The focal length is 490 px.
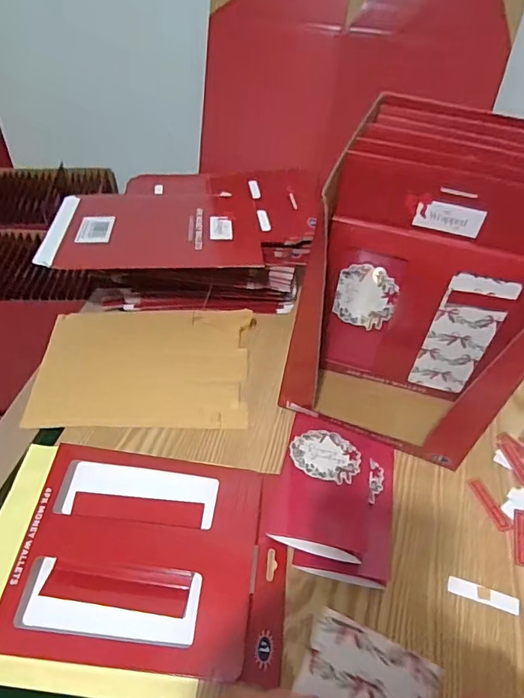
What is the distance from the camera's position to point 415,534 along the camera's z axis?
0.43 metres

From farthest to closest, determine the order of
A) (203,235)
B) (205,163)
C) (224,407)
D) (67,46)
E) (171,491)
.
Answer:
(67,46) > (205,163) > (203,235) > (224,407) > (171,491)

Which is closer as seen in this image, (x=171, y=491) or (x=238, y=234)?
(x=171, y=491)

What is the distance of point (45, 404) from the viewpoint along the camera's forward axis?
0.51 metres

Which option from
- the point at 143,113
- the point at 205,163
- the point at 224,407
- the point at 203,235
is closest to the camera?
the point at 224,407

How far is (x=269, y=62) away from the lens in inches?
29.21

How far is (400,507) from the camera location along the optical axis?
453 millimetres

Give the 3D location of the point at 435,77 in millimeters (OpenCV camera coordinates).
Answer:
(230, -352, 730)

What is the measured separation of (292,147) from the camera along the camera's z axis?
778 millimetres

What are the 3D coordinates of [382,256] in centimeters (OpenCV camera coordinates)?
(10.7, -7.8, 46.0)

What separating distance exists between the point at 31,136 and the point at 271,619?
37.29 inches

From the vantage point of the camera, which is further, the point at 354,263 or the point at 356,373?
the point at 356,373

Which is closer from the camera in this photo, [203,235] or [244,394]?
[244,394]

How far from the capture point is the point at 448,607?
387 millimetres

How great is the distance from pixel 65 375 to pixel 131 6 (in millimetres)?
909

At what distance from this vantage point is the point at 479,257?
1.421 ft

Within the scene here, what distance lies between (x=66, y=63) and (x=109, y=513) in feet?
3.02

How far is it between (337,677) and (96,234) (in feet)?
1.66

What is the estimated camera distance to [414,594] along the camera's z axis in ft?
1.29

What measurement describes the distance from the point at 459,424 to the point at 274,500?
183 mm

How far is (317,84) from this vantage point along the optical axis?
2.455 feet

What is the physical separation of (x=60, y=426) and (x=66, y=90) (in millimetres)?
787

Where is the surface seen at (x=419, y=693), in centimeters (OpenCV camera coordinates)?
(10.1, 21.8, 28.0)
